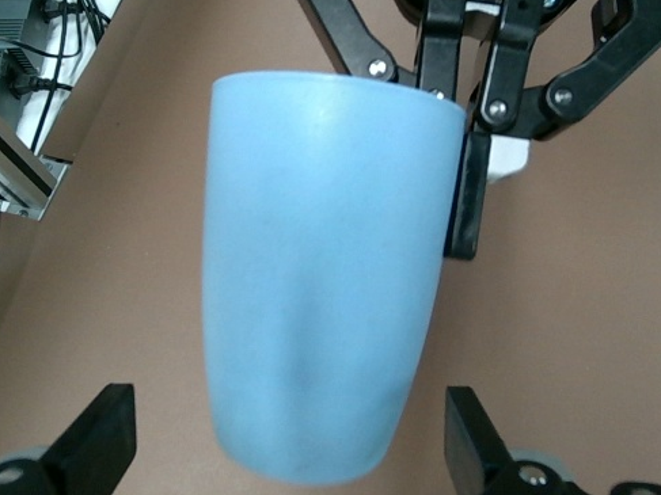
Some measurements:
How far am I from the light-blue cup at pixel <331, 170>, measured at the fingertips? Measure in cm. 7.7 cm
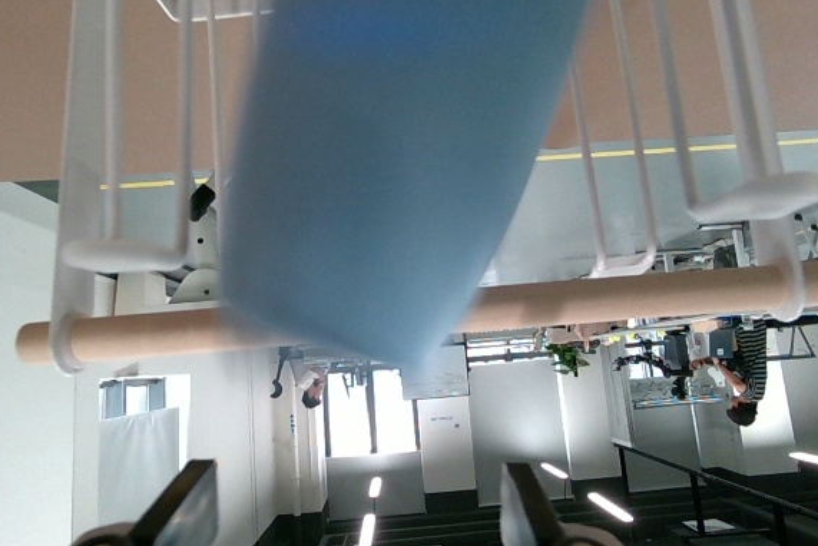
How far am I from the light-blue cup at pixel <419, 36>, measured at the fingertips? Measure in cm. 12.2 cm
